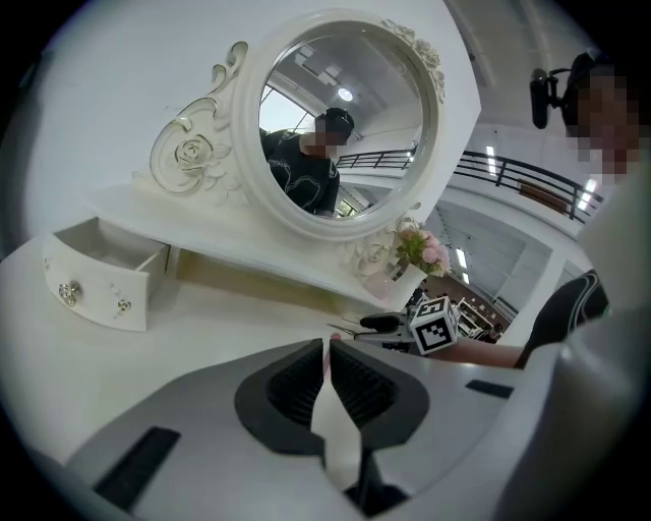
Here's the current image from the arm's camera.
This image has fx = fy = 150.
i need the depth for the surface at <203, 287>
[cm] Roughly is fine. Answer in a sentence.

In this image, the depth of the surface at <203, 287> is roughly 22 cm.

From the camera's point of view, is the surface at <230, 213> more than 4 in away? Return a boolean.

True

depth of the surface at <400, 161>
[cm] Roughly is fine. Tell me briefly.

The surface at <400, 161> is at a depth of 372 cm.

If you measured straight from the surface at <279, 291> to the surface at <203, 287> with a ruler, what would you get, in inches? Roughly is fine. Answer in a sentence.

Measured point to point, the surface at <279, 291> and the surface at <203, 287> are 6 in apart.

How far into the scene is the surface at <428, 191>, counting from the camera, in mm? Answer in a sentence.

From where the picture was taken, the surface at <428, 191> is about 446 mm away.

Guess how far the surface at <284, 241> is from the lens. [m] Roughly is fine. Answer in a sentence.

Measured from the camera, the surface at <284, 241> is 0.34 m away.

